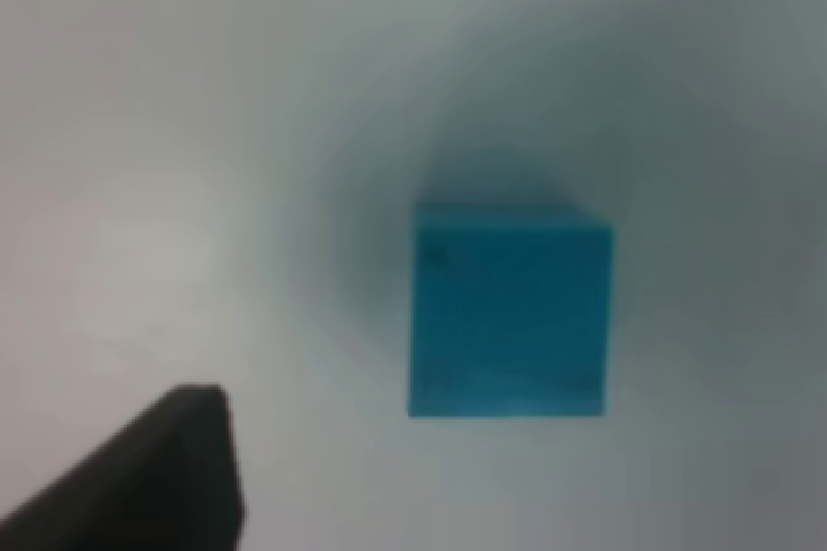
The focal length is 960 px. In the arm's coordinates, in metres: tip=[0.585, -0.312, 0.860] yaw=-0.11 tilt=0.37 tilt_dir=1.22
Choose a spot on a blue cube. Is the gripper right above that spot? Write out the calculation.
Blue cube: at (512, 279)
Where the gripper would land: (499, 326)
Error right in the image ≈ 0.003 m
Error up in the image ≈ 0.009 m
Image right, in the arm's axes = (cos(yaw), sin(yaw)) = (cos(-0.11), sin(-0.11)) = (0.994, -0.110)
Image up, in the arm's axes = (-sin(yaw), cos(yaw)) = (0.110, 0.994)
Move = error right × image right + error up × image up = 0.003 × (0.994, -0.110) + 0.009 × (0.110, 0.994) = (0.004, 0.009) m
Goal = tip + move = (0.585, -0.312) + (0.004, 0.009) = (0.589, -0.303) m
Length of the move = √(0.004² + 0.009²) = 0.010 m
Lined up (within 0.02 m)? 0.010 < 0.02, so yes
